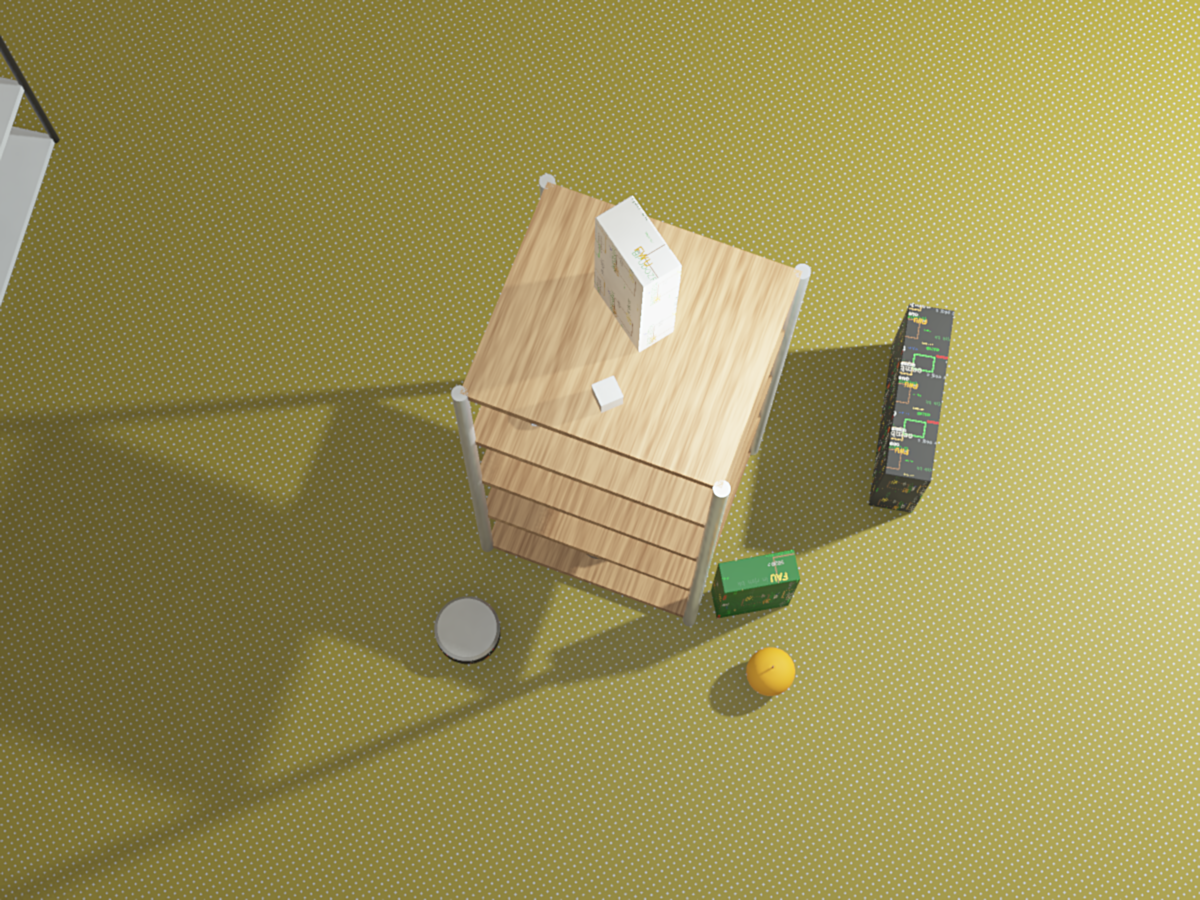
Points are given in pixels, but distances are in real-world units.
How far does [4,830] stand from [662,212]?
1198 mm

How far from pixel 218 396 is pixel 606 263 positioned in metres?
0.942

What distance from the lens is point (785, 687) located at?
2.693 meters

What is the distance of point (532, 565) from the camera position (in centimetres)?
277.7

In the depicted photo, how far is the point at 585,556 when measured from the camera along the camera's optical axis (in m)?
2.765

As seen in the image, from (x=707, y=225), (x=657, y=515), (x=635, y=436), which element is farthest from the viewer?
(x=707, y=225)

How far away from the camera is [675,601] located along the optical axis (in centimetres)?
275.0

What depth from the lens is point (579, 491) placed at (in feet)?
8.045

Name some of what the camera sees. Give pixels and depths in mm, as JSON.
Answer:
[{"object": "box", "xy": [635, 273], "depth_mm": 1979}, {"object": "cube", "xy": [607, 394], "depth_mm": 2118}]

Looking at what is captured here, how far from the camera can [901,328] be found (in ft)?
9.071

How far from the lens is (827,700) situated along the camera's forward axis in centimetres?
273.1

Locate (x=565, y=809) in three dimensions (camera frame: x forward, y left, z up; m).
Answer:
(2.689, 0.044, -0.460)

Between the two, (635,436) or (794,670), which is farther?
(794,670)

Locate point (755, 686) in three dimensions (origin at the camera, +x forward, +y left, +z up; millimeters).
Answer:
(2695, -199, -303)

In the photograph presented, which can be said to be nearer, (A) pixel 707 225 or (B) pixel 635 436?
(B) pixel 635 436

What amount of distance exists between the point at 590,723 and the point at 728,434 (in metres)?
0.708

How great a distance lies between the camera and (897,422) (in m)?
2.668

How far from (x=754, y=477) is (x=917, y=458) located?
25.2 centimetres
